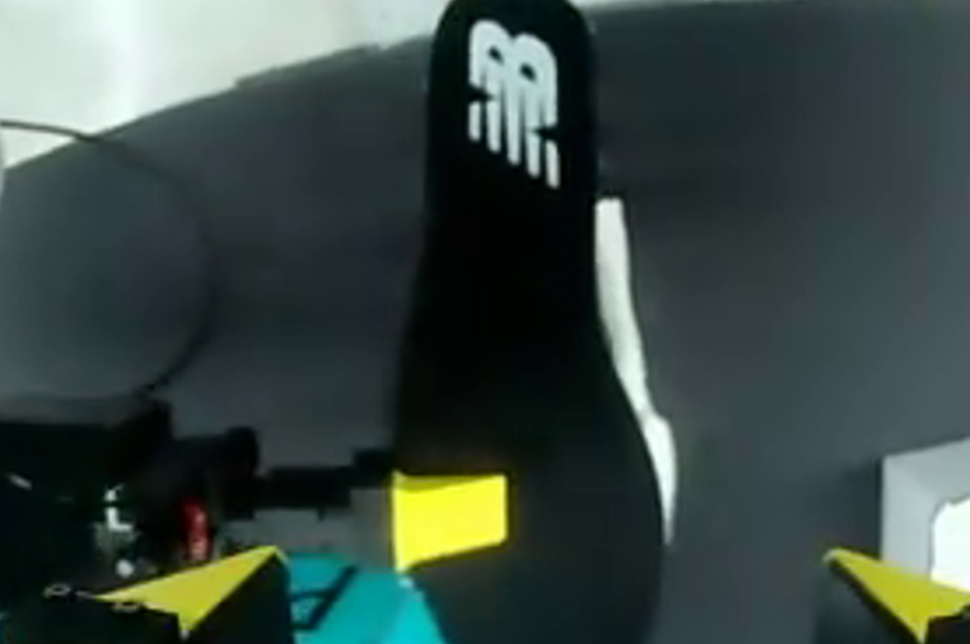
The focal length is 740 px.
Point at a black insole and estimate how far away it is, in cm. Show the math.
Pixel: (506, 390)
Endpoints: (400, 365), (605, 336)
Size in pixels = sqrt((605 - 400)^2 + (365 - 336)^2) = 207 px
Real size: about 6.5 cm
Distance from the camera = focal length * real size / size in pixels = 740 * 6.5 / 207 = 23.2 cm
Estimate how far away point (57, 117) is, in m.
1.341
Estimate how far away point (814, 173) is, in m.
0.524
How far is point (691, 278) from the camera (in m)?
0.534
